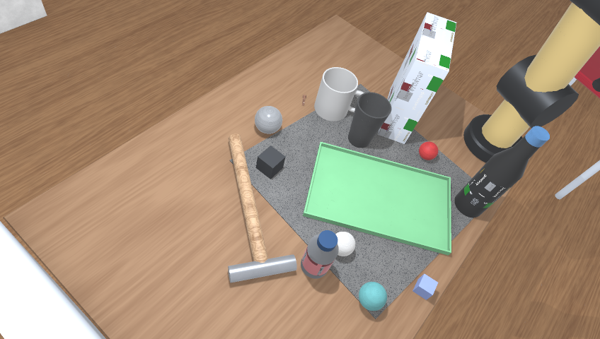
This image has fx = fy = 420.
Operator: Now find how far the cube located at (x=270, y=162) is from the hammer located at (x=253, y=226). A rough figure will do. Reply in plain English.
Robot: The 3D distance between the hammer located at (x=253, y=226) and the cube located at (x=270, y=162) comes to 0.13 m.
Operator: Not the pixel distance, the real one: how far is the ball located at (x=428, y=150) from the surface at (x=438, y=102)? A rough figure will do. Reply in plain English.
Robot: The direct distance between the ball located at (x=428, y=150) and the surface at (x=438, y=102) works out to 0.20 m.
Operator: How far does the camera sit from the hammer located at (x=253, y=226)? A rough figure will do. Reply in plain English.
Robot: The hammer located at (x=253, y=226) appears at a camera distance of 0.71 m.
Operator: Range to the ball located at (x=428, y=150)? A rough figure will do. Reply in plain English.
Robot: The ball located at (x=428, y=150) appears at a camera distance of 0.87 m.
